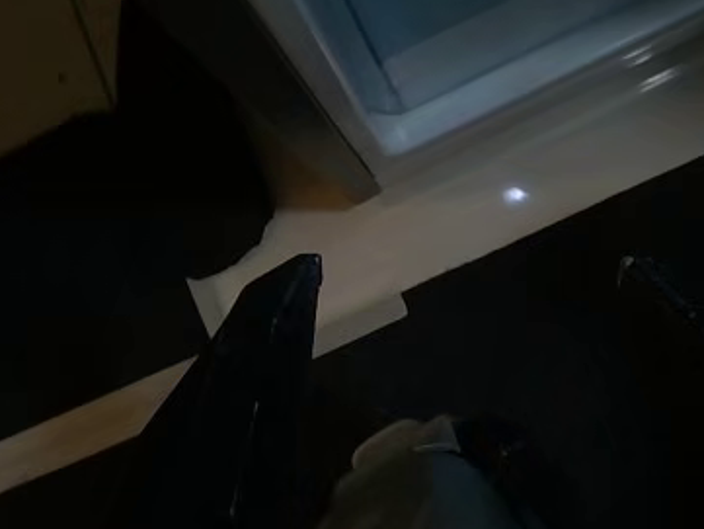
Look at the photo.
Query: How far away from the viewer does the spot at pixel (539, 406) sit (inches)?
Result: around 19.9 inches
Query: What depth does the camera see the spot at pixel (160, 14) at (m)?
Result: around 0.211 metres
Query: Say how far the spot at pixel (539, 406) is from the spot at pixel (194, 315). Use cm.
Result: around 23.8 centimetres
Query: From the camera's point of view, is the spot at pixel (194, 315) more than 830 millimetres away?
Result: no
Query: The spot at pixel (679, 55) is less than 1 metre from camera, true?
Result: yes
